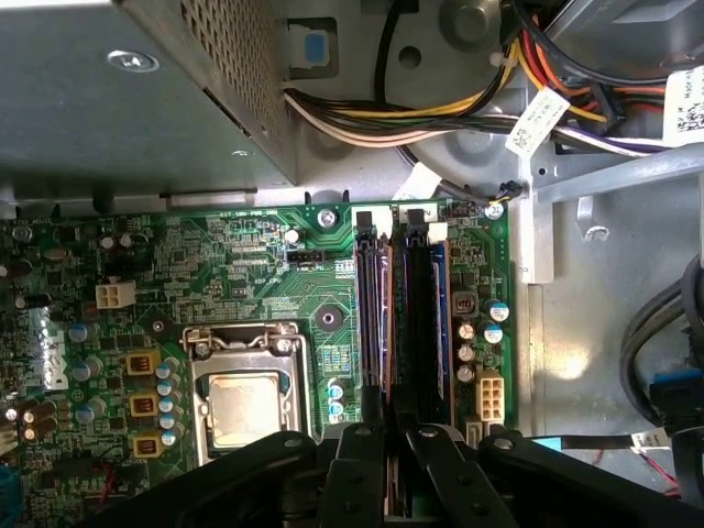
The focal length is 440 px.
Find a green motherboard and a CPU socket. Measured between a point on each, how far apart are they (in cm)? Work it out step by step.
Green motherboard: pixel (128, 310), depth: about 19.0 cm
CPU socket: pixel (248, 365), depth: about 18.7 cm
Difference across the image: about 5.8 cm
Depth difference = 19.0 - 18.7 = 0.3 cm
Straight-line distance = sqrt(difference across the image^2 + depth difference^2) = sqrt(5.8^2 + 0.3^2) = 5.8 cm
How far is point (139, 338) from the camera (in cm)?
19.0
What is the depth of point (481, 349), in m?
0.19
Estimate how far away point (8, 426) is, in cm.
19.1
